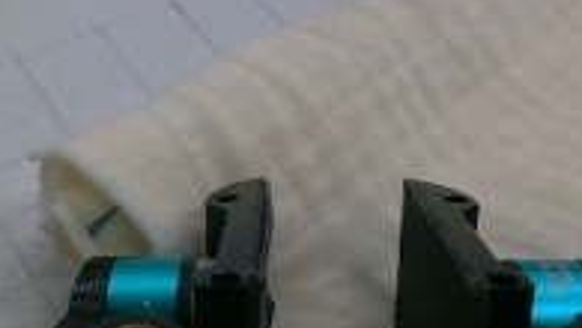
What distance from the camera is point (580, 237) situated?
10.4 cm

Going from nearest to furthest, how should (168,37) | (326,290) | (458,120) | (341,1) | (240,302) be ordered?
(240,302) → (326,290) → (458,120) → (168,37) → (341,1)

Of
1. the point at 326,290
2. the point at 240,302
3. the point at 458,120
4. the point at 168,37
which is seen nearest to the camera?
the point at 240,302

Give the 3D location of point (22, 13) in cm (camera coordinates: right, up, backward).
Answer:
(-6.0, 3.3, -14.4)

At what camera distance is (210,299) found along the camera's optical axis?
70 mm

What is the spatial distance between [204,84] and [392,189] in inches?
1.36

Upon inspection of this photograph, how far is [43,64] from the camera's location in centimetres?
13.7

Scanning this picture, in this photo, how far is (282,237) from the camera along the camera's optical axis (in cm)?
9.7

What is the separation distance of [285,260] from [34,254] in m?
0.046

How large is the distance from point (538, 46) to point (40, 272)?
105 millimetres

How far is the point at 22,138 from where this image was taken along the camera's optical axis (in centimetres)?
12.4

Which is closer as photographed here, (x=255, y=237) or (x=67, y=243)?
(x=255, y=237)

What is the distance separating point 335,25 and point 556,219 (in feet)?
0.165

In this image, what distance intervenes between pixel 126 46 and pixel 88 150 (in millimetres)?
60

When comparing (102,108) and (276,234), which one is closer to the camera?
(276,234)

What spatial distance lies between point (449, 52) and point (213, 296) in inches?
2.93

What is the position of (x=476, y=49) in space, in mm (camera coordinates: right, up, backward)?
(35, 22, -126)

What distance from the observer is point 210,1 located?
159 millimetres

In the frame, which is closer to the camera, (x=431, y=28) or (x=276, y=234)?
(x=276, y=234)

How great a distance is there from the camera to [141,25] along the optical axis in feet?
0.490

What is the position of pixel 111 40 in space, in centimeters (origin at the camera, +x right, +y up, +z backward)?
(-4.0, 2.7, -14.5)

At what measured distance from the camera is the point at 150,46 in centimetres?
14.6

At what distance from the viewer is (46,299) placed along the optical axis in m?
0.106
